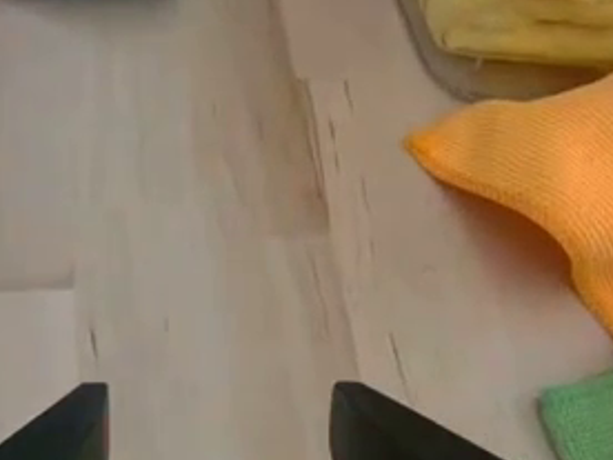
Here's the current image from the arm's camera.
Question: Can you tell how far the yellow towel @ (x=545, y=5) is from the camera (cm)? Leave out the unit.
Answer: 29.9

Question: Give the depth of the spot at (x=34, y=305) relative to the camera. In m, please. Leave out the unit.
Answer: 0.224

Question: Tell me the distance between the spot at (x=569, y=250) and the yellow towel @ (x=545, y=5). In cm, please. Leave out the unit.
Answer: 9.6

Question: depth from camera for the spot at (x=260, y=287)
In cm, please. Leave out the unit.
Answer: 25.2

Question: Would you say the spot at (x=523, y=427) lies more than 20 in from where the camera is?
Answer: no

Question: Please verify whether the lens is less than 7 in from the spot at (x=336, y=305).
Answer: no

